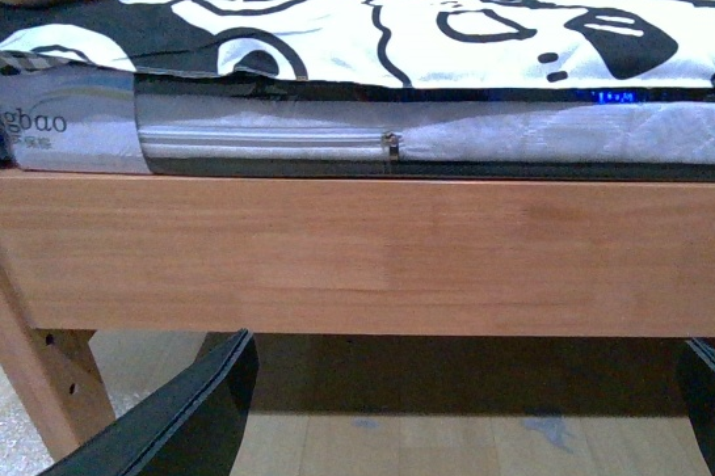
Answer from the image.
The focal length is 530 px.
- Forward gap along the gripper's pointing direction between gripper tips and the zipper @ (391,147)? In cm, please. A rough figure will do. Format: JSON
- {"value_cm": 31}
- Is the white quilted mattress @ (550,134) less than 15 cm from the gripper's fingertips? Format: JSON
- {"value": false}
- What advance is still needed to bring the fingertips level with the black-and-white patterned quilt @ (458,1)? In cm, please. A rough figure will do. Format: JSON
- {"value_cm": 44}
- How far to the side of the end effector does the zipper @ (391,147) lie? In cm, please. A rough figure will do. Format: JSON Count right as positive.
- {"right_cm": -3}
